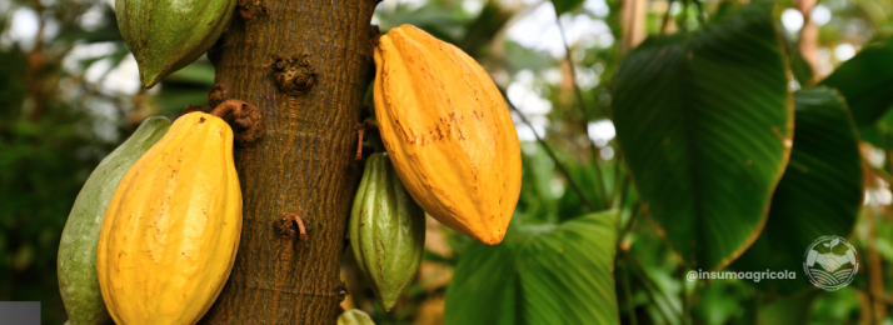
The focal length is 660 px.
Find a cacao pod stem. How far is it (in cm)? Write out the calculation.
Position in the image: (243, 119)
Edges: (224, 101), (262, 135)
Apparent size = sqrt((262 - 224)^2 + (135 - 101)^2) = 51 px
Real size ≈ 3.9 cm
Depth = focal length * real size / apparent size = 660 * 3.9 / 51 = 50.5 cm
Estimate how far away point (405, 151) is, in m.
0.49
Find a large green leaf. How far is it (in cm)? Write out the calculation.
Position in the image: (811, 189)
Edges: (776, 289), (843, 99)
Apparent size = sqrt((843 - 776)^2 + (289 - 99)^2) = 201 px
Real size ≈ 25.4 cm
Depth = focal length * real size / apparent size = 660 * 25.4 / 201 = 83.4 cm
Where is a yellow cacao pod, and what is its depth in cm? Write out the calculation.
Position in the image: (447, 133)
Edges: (397, 28), (499, 240)
Apparent size = sqrt((499 - 397)^2 + (240 - 28)^2) = 235 px
Real size ≈ 17.7 cm
Depth = focal length * real size / apparent size = 660 * 17.7 / 235 = 49.7 cm
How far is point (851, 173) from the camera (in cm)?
81.3
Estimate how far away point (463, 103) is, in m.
0.49
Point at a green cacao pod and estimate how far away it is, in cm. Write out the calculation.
Position in the image: (385, 231)
Edges: (379, 153), (392, 308)
Apparent size = sqrt((392 - 379)^2 + (308 - 153)^2) = 156 px
Real size ≈ 12.7 cm
Depth = focal length * real size / apparent size = 660 * 12.7 / 156 = 53.7 cm
